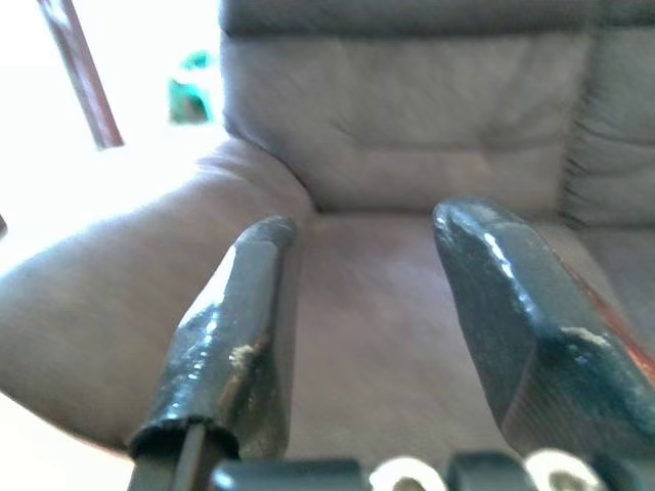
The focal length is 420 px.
What is the direct line distance between the spot at [69, 405] and the spot at [158, 473] (cm)? about 40 cm
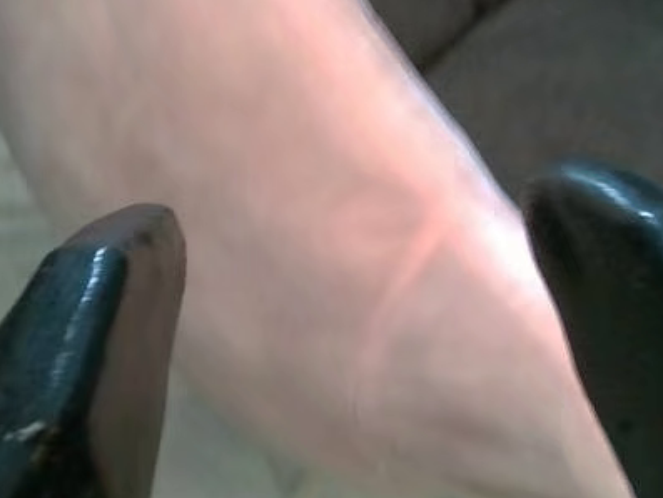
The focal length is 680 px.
What is the direct line distance between the spot at [156, 226] and the spot at [32, 49] (cm)? about 19 cm
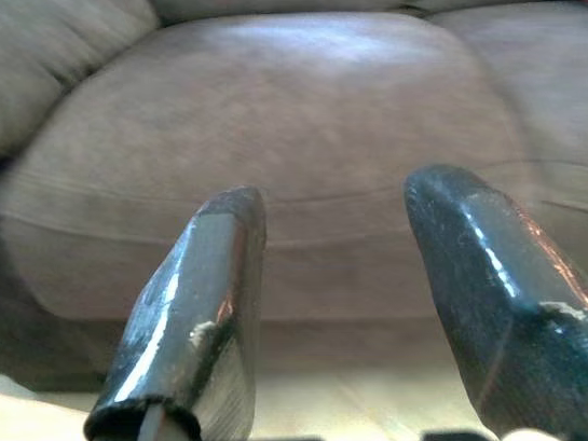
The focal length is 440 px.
What is the direct line distance between the spot at [465, 77] and the spot at [577, 181] (cm)? about 16 cm
